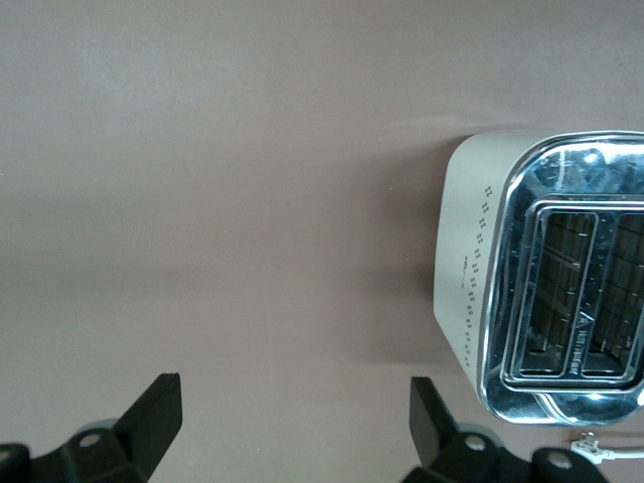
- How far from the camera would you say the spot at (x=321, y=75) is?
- 422 millimetres
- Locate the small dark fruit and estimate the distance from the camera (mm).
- No small dark fruit in view, so I can't say.
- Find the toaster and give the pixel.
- (x=474, y=292)
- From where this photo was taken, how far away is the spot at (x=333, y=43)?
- 413 millimetres
